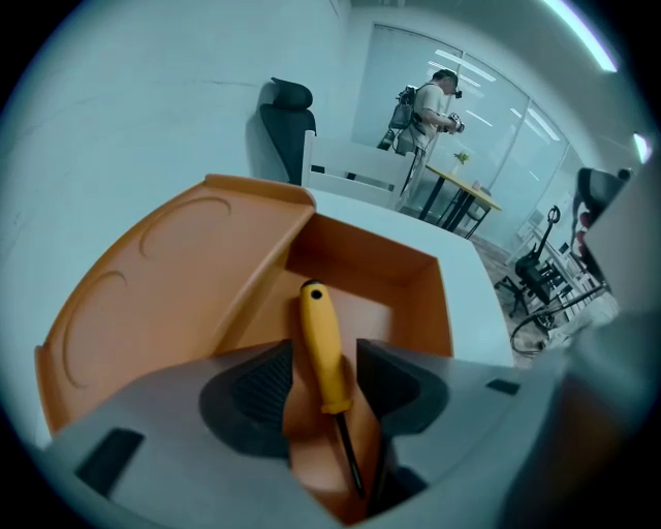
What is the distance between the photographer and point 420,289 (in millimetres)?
138

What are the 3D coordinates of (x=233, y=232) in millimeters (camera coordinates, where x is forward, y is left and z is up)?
(99, 67, 23)

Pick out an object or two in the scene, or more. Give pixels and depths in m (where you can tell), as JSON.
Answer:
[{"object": "lid", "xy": [166, 278]}, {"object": "screwdriver", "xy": [318, 320]}, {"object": "orange box", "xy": [362, 254], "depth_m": 0.152}]

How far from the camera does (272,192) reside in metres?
0.125

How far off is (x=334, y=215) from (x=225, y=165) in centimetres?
62.7

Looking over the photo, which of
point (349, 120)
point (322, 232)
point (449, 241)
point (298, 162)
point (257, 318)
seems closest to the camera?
point (257, 318)

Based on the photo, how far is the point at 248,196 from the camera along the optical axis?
0.414 feet

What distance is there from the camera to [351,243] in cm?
14.6

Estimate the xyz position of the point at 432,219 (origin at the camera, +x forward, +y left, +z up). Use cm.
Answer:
(210.0, -158.0, 70.3)

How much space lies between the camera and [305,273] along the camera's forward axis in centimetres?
15.6

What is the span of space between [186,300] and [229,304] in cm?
2.8

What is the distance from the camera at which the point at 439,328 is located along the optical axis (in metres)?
0.096

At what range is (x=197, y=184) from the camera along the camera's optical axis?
0.129 meters

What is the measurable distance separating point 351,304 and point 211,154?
725 mm

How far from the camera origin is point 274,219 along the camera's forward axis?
4.36 inches

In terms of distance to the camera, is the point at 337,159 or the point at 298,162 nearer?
the point at 337,159

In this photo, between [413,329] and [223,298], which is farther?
[413,329]

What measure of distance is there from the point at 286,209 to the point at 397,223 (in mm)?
223
